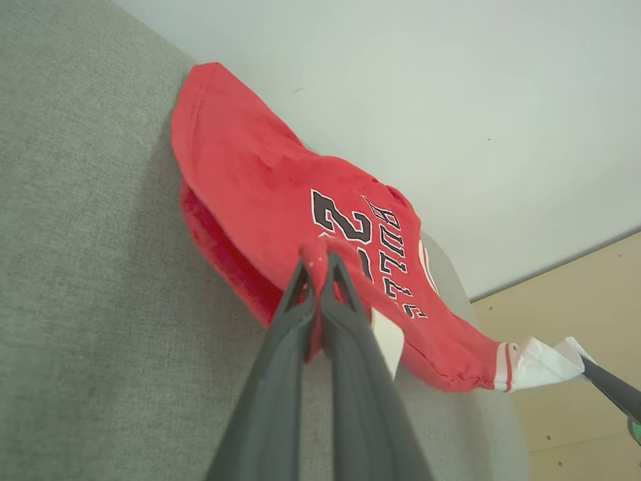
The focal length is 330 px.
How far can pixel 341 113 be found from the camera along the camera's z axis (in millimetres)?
573

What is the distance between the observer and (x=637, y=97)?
22.70 inches

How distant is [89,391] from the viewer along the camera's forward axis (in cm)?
13.2

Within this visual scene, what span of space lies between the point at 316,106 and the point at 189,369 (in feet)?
1.608

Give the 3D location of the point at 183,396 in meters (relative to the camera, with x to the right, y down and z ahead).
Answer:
(-0.071, 0.081, 0.162)

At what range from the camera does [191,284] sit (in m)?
0.197

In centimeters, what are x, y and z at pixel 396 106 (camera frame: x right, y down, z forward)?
(13.4, -23.6, 57.8)

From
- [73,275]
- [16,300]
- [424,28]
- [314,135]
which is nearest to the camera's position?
[16,300]

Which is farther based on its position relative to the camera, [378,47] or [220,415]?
[378,47]

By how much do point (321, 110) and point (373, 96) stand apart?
0.299 feet

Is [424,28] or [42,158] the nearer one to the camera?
[42,158]

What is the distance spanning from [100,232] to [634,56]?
0.796m

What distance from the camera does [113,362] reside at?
0.145 m

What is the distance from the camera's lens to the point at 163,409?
0.497 ft

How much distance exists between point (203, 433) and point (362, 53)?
530 mm

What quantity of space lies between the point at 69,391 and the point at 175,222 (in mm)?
113

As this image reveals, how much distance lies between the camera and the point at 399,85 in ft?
1.809

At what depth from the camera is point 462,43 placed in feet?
1.674

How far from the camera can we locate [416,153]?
2.178ft

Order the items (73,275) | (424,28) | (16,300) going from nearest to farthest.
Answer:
(16,300), (73,275), (424,28)

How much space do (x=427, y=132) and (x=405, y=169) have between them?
3.50 inches

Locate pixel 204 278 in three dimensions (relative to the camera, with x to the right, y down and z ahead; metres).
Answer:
(-0.074, 0.025, 0.207)
